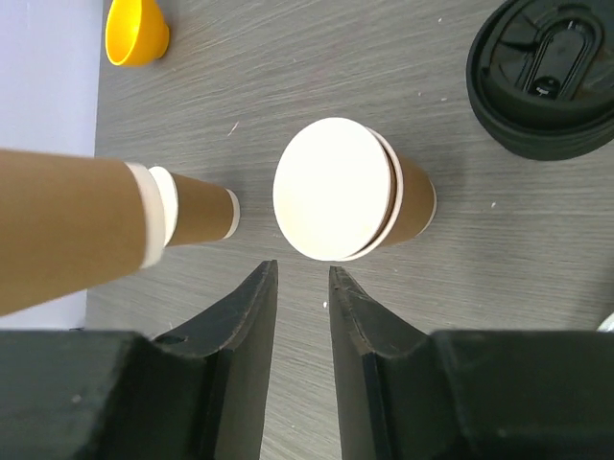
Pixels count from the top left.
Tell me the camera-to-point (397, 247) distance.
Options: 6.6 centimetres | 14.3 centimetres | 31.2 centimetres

31.2 centimetres

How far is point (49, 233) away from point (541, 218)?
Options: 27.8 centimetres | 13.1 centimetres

27.8 centimetres

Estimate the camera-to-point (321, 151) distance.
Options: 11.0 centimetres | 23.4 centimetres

23.4 centimetres

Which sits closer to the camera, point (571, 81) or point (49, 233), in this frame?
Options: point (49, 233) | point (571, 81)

point (49, 233)

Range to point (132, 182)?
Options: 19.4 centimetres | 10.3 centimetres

19.4 centimetres

